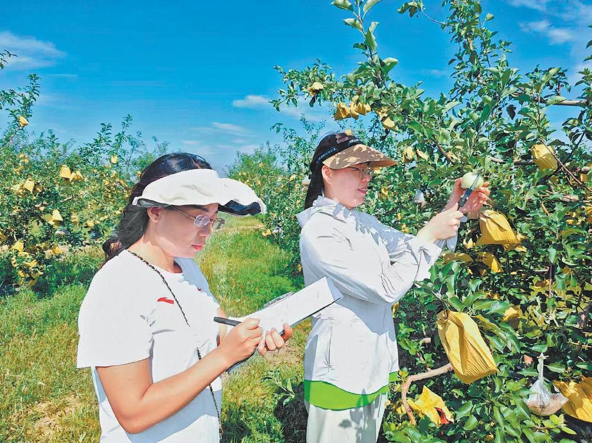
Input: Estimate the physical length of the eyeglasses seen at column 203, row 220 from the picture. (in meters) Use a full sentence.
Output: The real-world length of the eyeglasses seen at column 203, row 220 comes to approximately 0.124 metres.
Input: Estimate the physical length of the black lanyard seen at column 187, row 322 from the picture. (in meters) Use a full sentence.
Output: The real-world length of the black lanyard seen at column 187, row 322 comes to approximately 0.483 metres.
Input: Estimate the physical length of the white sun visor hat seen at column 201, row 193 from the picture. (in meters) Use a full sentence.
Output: The real-world length of the white sun visor hat seen at column 201, row 193 comes to approximately 0.260 metres.
